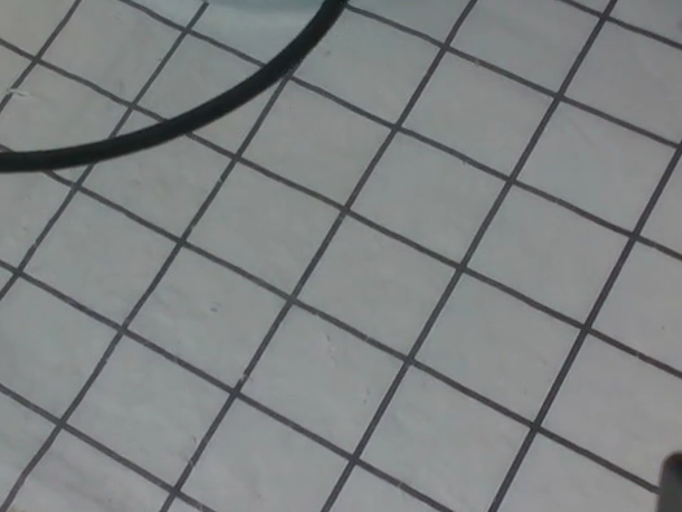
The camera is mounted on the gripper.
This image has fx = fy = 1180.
The depth at point 330,31 is 47.6 centimetres.
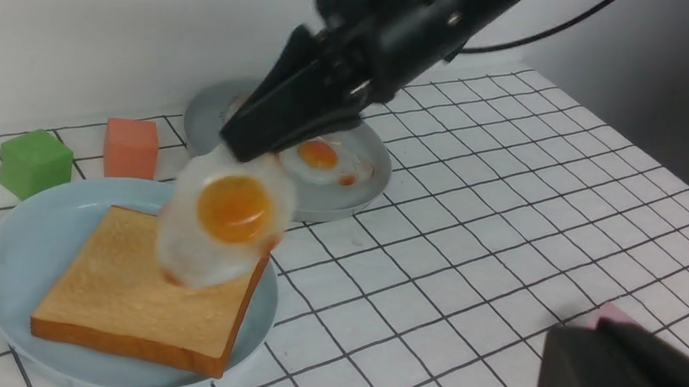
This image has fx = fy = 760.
The depth at point 59,247 is 50.4 centimetres.
